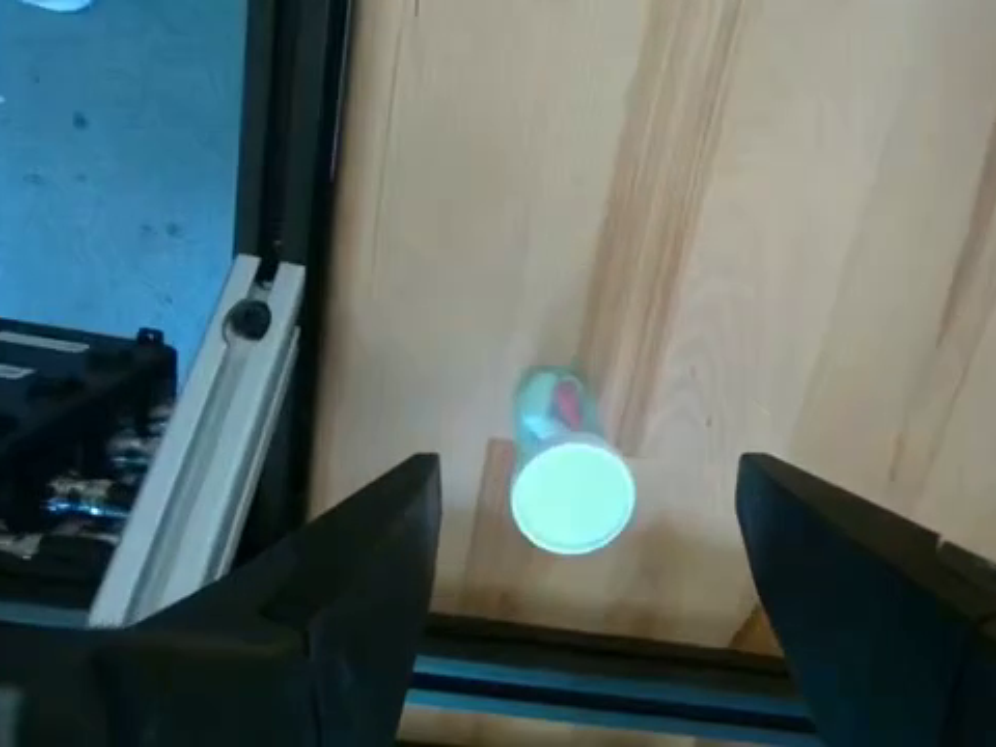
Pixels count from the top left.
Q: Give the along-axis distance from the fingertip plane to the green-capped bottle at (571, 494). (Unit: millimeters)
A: 29 millimeters
